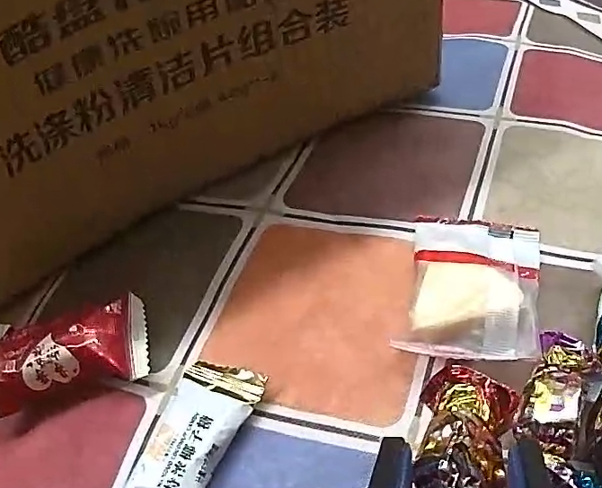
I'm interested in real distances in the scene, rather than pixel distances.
Q: Between point column 238, row 393 and point column 461, row 462, what's the distance?
A: roughly 6.7cm
Q: What depth would a depth sensor at the camera report for point column 205, row 302?
A: roughly 18.5cm
Q: What is the direct line distance between point column 205, row 302 and point column 243, row 90?
A: roughly 7.7cm
Q: Let me know whether point column 243, row 90 is farther from the camera than 30cm.
A: no
Q: At what distance from the camera does point column 238, row 393 appear?
A: roughly 15.3cm
Q: depth from camera for point column 337, row 394
A: roughly 15.2cm
Q: how far apart point column 142, row 436 and point column 337, row 394
A: roughly 6.1cm
Q: Need to know the nearer one: point column 461, row 462 or point column 142, row 436.
A: point column 461, row 462
